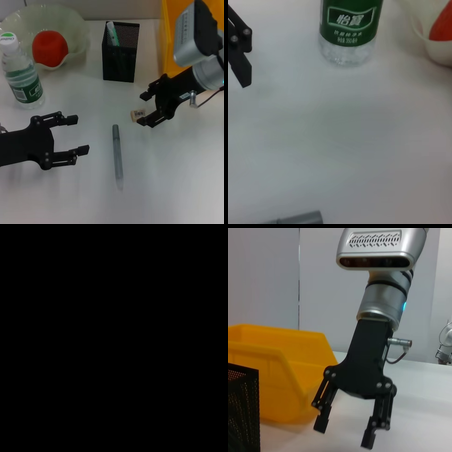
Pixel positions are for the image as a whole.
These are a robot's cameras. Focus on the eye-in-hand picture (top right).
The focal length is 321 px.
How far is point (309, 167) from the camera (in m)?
0.27
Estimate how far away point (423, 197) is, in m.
0.25
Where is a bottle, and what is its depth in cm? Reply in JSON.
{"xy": [351, 30], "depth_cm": 30.3}
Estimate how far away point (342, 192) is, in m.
0.26
